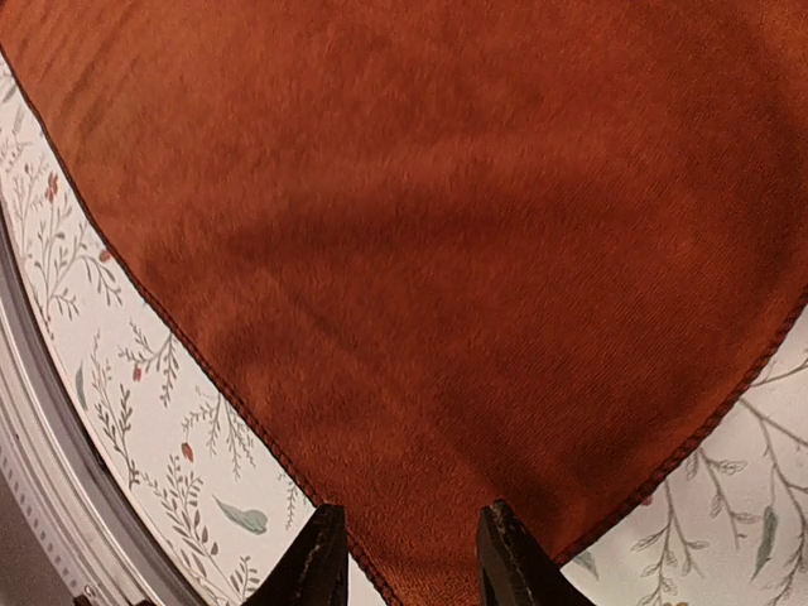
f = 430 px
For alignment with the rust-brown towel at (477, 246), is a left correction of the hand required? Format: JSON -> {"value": false}
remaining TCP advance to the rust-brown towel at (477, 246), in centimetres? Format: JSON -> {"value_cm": 6.1}
